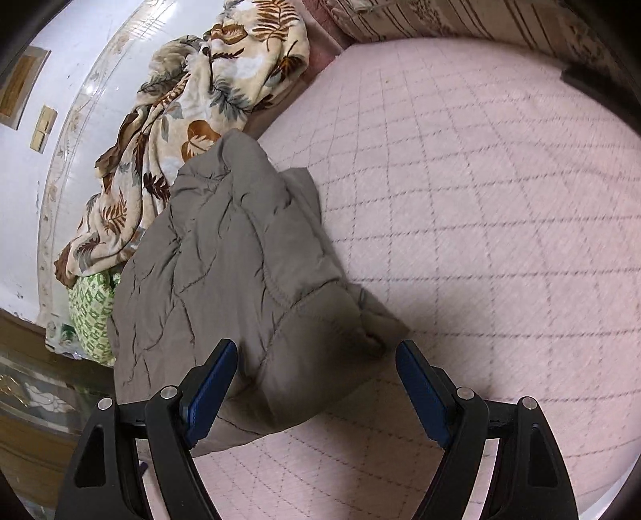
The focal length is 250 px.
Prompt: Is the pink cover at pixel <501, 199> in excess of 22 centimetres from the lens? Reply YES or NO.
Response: NO

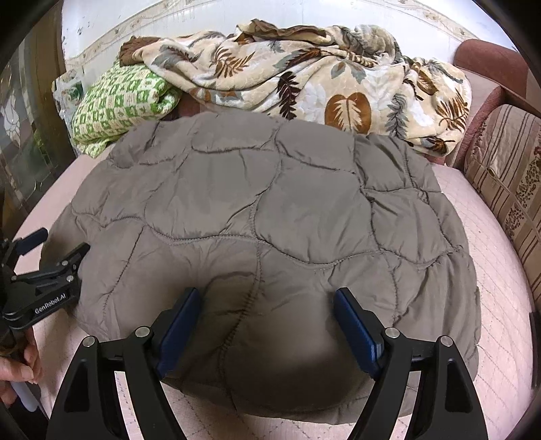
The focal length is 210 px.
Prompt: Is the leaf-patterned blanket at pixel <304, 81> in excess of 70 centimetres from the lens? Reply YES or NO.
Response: NO

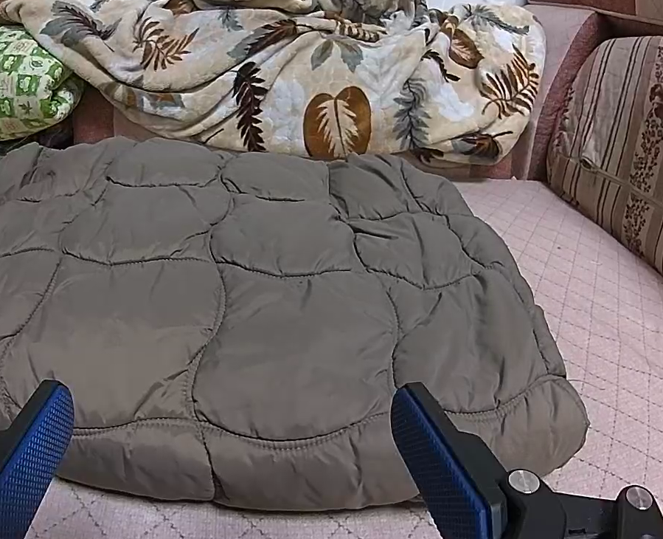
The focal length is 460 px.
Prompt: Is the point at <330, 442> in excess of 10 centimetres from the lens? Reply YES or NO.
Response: YES

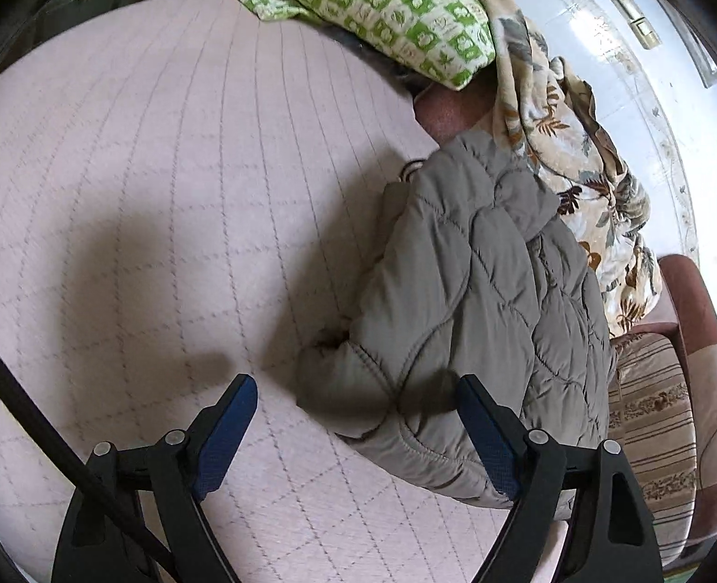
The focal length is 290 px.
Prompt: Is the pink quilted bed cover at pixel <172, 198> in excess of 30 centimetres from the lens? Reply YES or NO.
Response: NO

